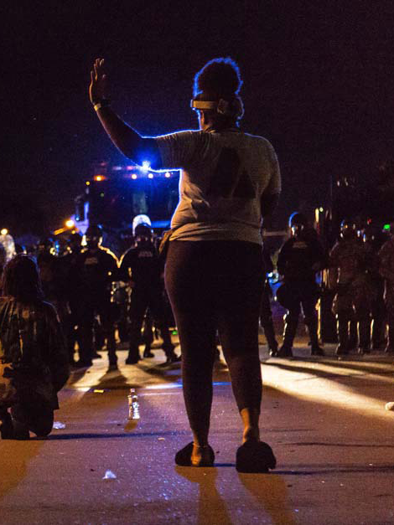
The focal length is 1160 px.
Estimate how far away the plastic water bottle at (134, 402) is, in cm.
1052.3
